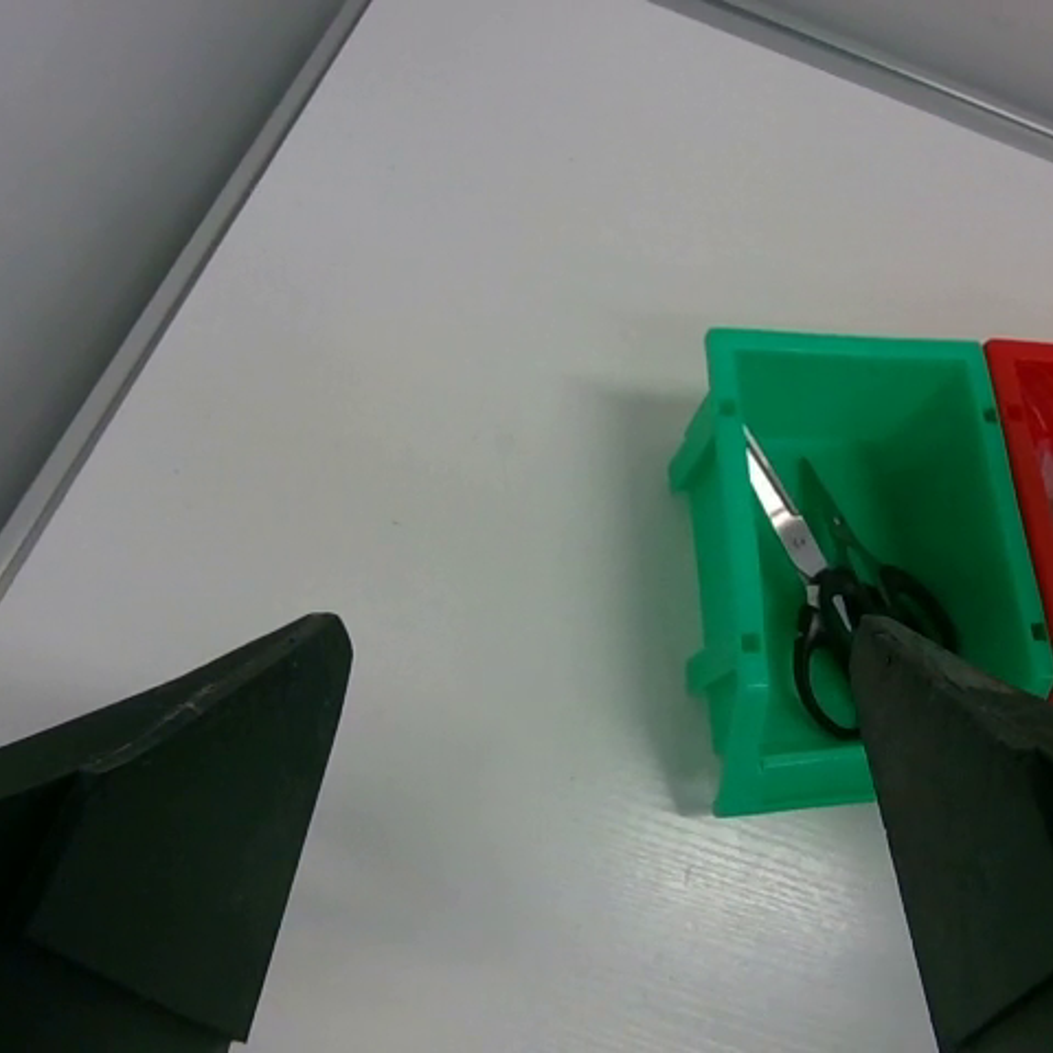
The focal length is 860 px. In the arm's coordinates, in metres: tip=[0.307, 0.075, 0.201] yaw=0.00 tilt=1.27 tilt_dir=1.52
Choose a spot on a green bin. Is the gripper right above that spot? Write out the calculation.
Green bin: pixel (893, 417)
Going straight down, the gripper lands at: (523, 769)
Gap right in the picture ≈ 0.150 m
Gap up in the picture ≈ 0.147 m
Picture right, in the arm's axes = (cos(yaw), sin(yaw)) = (cos(0.00), sin(0.00)) = (1.000, 0.000)
Picture up, in the arm's axes = (-sin(yaw), cos(yaw)) = (0.000, 1.000)
Move = gap right × picture right + gap up × picture up = 0.150 × (1.000, 0.000) + 0.147 × (0.000, 1.000) = (0.150, 0.147) m
Target = tip + move = (0.307, 0.075) + (0.150, 0.147) = (0.457, 0.222) m
Distance to move = √(0.150² + 0.147²) = 0.210 m
Lined up (within 0.02 m)? 0.210 ≥ 0.02, so no
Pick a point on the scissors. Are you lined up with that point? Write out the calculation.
Scissors: pixel (839, 597)
Going straight down, the gripper lands at: (523, 769)
Gap right in the picture ≈ 0.120 m
Gap up in the picture ≈ 0.066 m
Picture right, in the arm's axes = (cos(yaw), sin(yaw)) = (cos(0.00), sin(0.00)) = (1.000, 0.000)
Picture up, in the arm's axes = (-sin(yaw), cos(yaw)) = (0.000, 1.000)
Move = gap right × picture right + gap up × picture up = 0.120 × (1.000, 0.000) + 0.066 × (0.000, 1.000) = (0.120, 0.066) m
Target = tip + move = (0.307, 0.075) + (0.120, 0.066) = (0.427, 0.141) m
Distance to move = √(0.120² + 0.066²) = 0.137 m
Lined up (within 0.02 m)? 0.137 ≥ 0.02, so no
